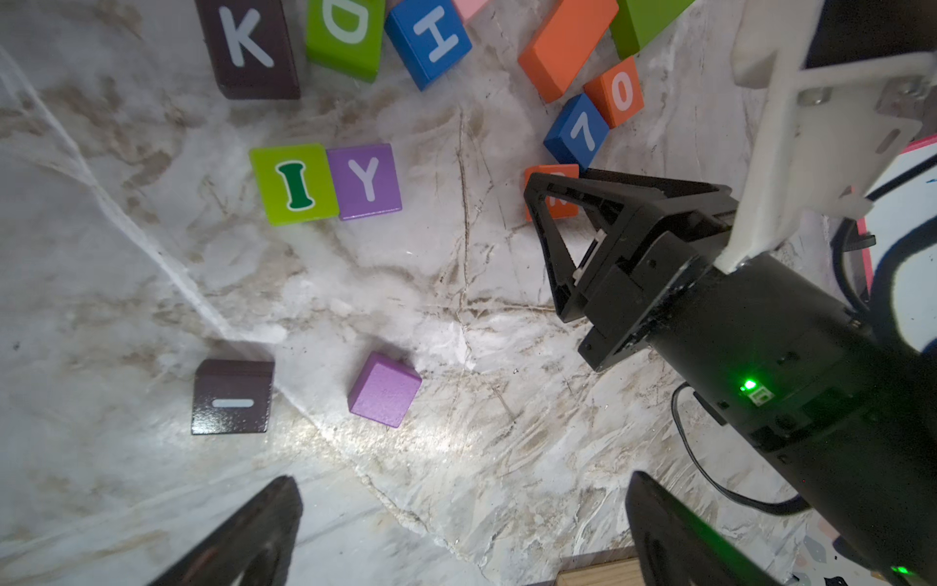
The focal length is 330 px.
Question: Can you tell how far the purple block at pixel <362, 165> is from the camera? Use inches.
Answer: 5.9 in

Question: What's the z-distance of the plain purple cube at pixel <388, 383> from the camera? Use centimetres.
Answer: 17.8 cm

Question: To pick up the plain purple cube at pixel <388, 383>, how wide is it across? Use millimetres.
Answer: 32 mm

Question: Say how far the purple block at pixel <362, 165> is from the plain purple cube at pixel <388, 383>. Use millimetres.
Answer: 103 mm

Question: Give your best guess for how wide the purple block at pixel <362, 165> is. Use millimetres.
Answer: 28 mm

